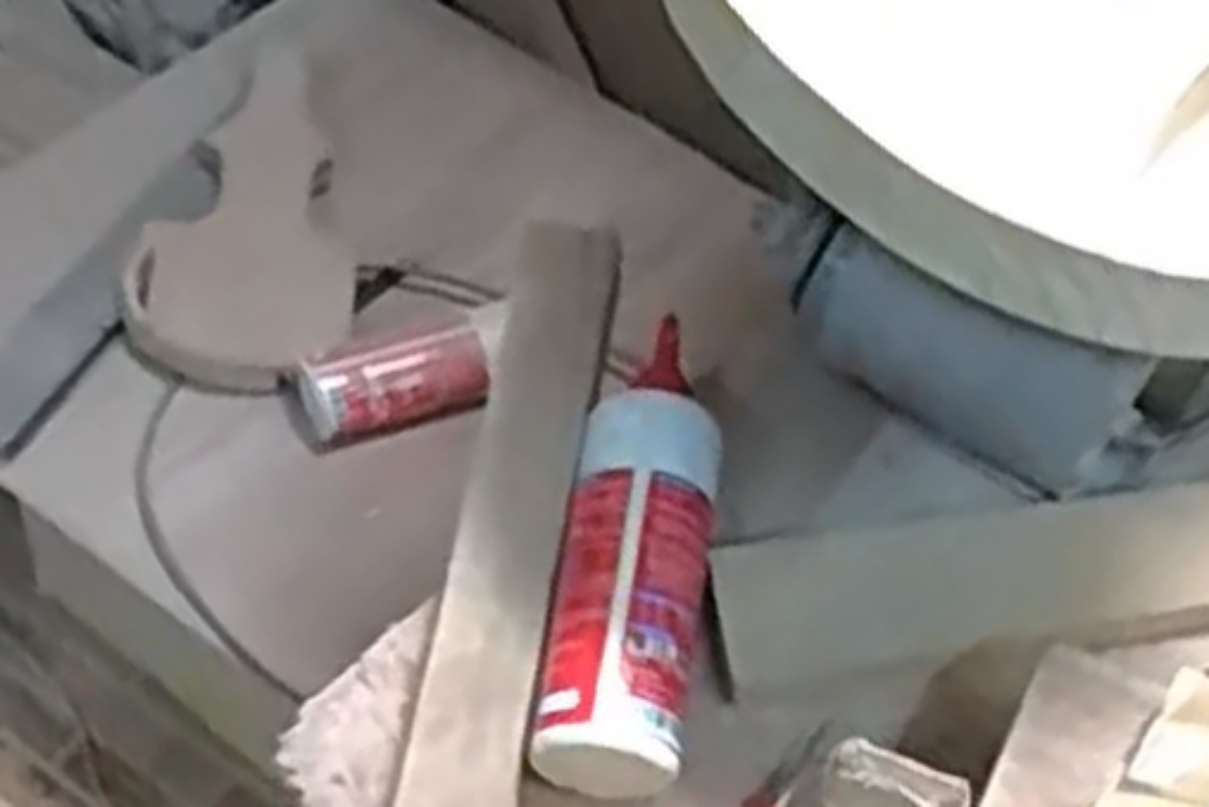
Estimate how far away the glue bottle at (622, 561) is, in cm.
78.5
